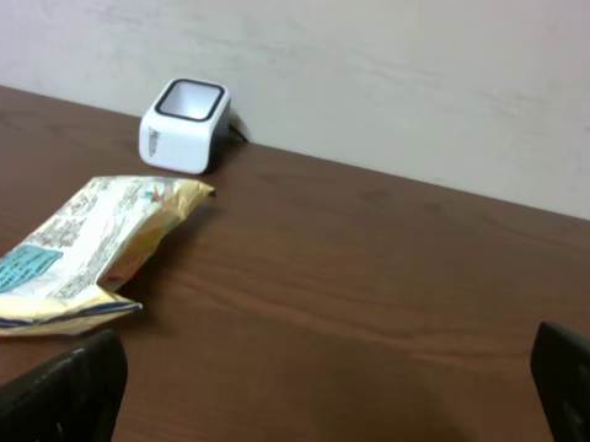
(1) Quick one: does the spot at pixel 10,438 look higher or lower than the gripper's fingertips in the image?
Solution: In the image, the spot at pixel 10,438 appears lower than the gripper's fingertips.
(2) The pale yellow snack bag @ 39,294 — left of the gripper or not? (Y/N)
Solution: Y
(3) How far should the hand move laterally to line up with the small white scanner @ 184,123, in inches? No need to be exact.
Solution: Approximately 7 in left.
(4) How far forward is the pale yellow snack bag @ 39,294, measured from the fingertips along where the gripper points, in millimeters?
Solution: About 132 mm, forward only.
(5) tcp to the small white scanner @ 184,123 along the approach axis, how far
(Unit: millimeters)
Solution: It's 413 mm.
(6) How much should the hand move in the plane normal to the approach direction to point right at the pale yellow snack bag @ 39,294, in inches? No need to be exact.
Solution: The gripper should go 7 in left and 3 in down.
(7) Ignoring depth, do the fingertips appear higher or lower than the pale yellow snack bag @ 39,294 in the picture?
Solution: In the picture, the fingertips appear lower than the pale yellow snack bag @ 39,294.
